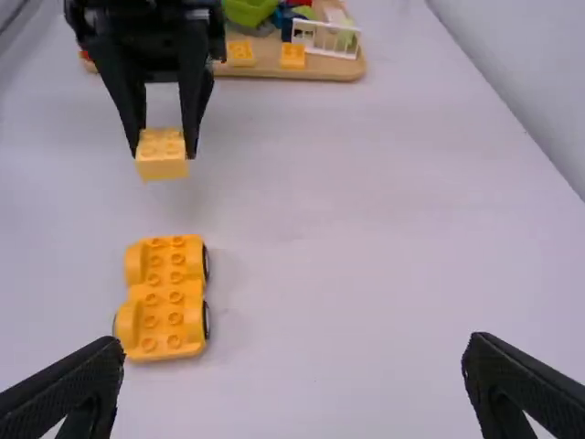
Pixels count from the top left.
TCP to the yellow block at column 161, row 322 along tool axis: 11.9 cm
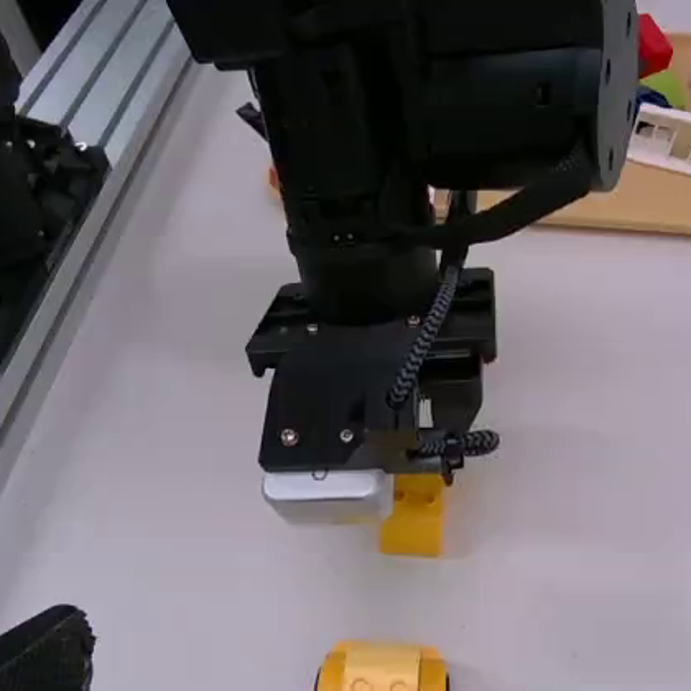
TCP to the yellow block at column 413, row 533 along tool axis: 19.5 cm
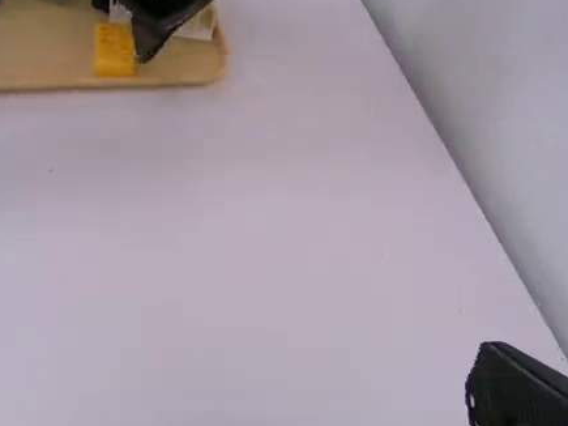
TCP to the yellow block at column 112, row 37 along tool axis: 38.0 cm
